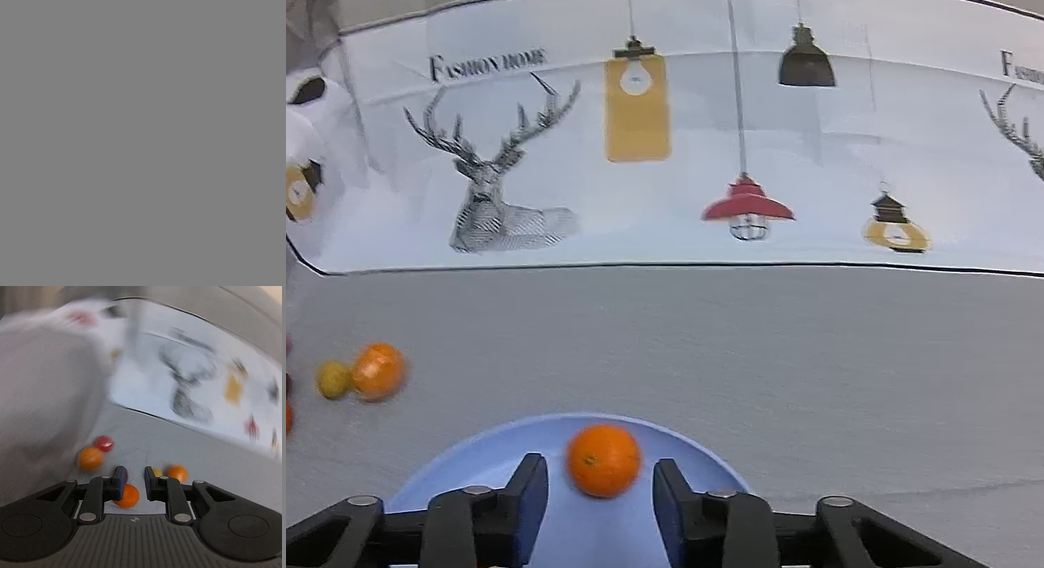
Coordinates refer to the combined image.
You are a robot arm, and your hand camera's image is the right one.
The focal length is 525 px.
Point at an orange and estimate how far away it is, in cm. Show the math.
Position in the image: (603, 460)
Edges: (577, 487), (630, 434)
Size in pixels = sqrt((630 - 577)^2 + (487 - 434)^2) = 75 px
Actual size: about 3.9 cm
Distance = focal length * actual size / size in pixels = 525 * 3.9 / 75 = 27.3 cm
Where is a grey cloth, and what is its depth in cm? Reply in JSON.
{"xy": [746, 354], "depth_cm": 33.5}
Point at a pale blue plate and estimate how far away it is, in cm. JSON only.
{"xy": [466, 459], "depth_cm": 27.5}
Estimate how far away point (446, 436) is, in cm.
31.6
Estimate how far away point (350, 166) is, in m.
0.53
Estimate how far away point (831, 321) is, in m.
0.34
